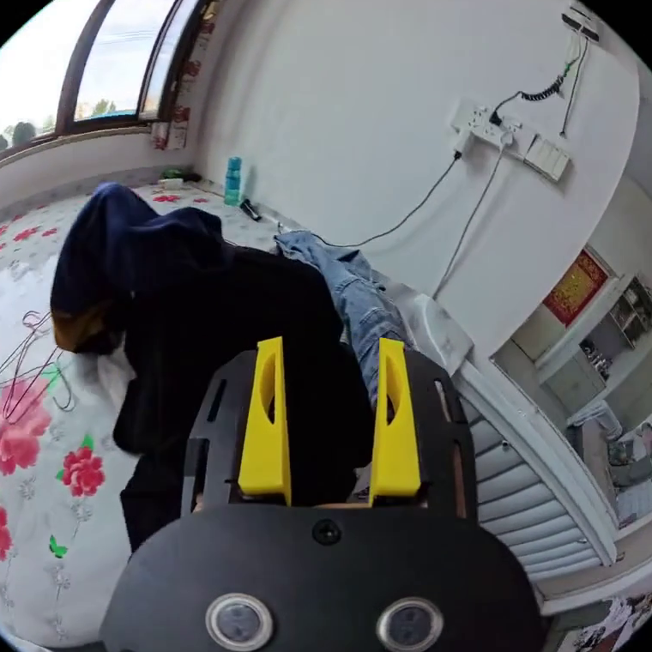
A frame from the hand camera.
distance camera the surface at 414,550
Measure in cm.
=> ~3.6 centimeters.
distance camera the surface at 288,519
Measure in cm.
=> ~4.3 centimeters.
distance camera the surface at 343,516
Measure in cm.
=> ~4.5 centimeters.
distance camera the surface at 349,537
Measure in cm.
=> ~4.0 centimeters.
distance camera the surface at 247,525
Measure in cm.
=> ~4.1 centimeters.
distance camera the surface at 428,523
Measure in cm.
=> ~4.1 centimeters.
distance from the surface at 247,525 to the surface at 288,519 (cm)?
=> ~1.0 centimeters.
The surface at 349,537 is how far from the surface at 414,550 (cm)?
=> ~1.5 centimeters.
